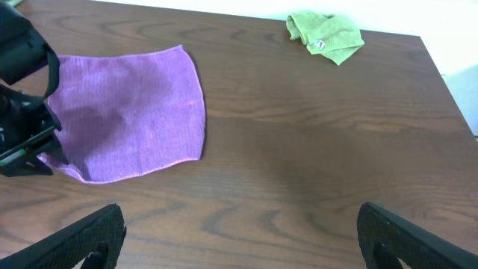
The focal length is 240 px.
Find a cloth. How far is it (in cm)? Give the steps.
Location: (327, 33)
Edges: (288, 18), (359, 48)
Span in pixels = sqrt((359 - 288)**2 + (48 - 18)**2) = 77 px
Real span ~ 20.1 cm
Depth = focal length * real span / span in pixels = 240 * 20.1 / 77 = 62.6 cm
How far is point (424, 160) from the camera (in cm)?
49.3
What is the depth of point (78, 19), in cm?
60.8
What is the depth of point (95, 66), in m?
0.533
